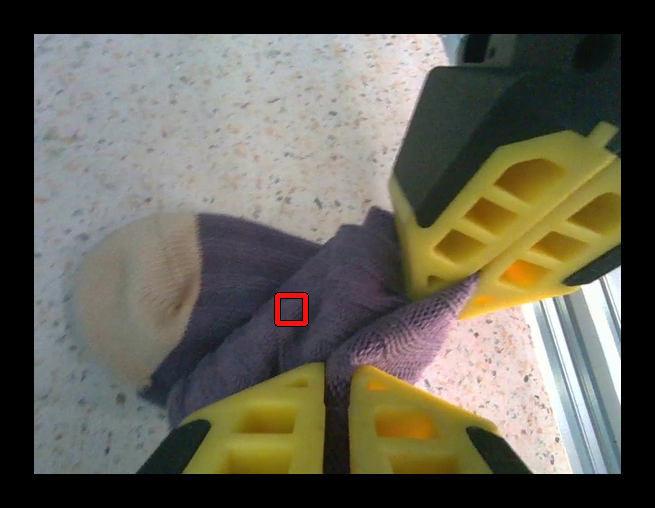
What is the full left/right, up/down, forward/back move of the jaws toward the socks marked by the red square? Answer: Move the gripper 1.3 cm left, 0.5 cm up and 2.6 cm forward.
